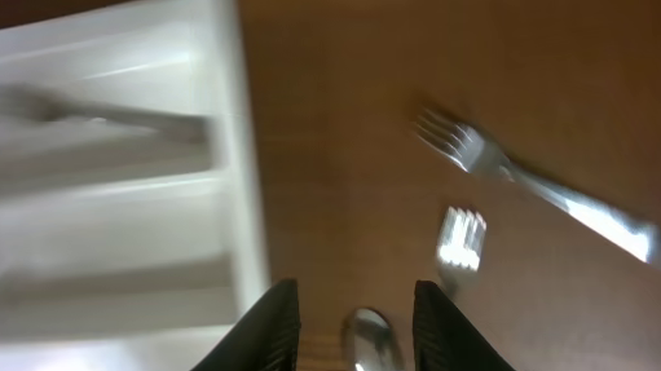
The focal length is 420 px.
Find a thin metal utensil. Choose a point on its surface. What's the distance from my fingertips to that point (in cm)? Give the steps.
Where the fingertips would meet: at (349, 300), depth ≈ 9.5 cm
Thin metal utensil: at (462, 229), depth ≈ 29.1 cm
Ahead = object depth - fingertip depth = 29.1 - 9.5 = 19.6 cm
Right of the fingertips ≈ 7.8 cm
Down from the fingertips ≈ 2.3 cm
Distance = √(ahead² + right² + down²) = √(19.6² + 7.8² + 2.3²) = 21.2 cm
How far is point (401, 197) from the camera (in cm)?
29.7
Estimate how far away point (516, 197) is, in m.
0.285
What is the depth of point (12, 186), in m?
0.338
